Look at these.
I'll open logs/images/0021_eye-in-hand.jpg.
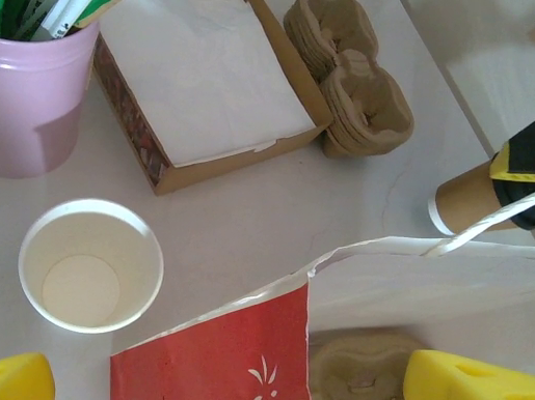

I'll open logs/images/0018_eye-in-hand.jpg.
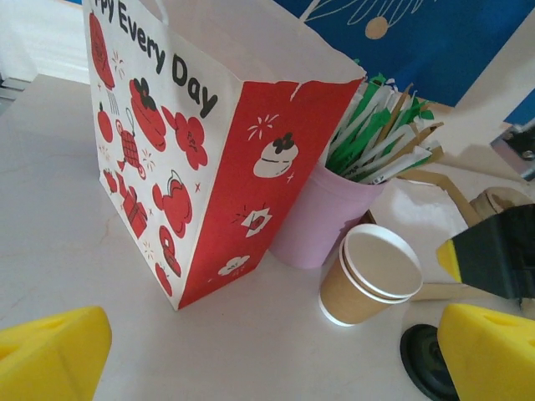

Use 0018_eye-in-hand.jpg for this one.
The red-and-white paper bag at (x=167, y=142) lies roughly 0.186 m from the fingertips.
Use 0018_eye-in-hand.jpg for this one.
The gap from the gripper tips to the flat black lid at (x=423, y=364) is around 0.360 m.
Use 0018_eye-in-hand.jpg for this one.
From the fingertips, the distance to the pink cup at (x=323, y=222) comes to 0.277 m.
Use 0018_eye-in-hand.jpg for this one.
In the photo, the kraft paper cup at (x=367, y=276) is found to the right of the gripper.
